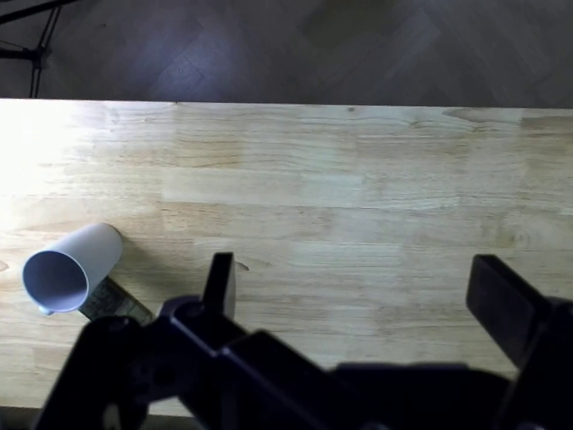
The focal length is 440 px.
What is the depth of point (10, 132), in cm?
61.1
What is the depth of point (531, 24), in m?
1.145
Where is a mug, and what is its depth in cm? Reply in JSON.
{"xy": [67, 269], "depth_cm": 61.2}
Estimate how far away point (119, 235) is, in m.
0.645
